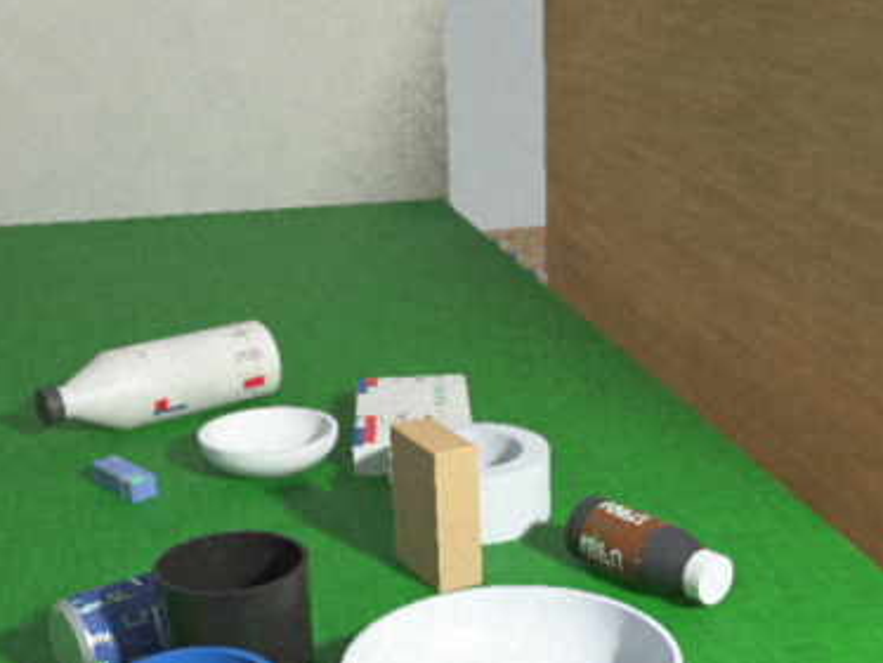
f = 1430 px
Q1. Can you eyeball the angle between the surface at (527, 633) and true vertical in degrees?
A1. 32 deg

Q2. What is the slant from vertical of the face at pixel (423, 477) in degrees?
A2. 0 deg

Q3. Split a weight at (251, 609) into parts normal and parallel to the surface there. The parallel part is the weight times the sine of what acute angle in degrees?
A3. 89 deg

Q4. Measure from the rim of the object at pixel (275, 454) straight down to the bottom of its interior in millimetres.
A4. 27 mm

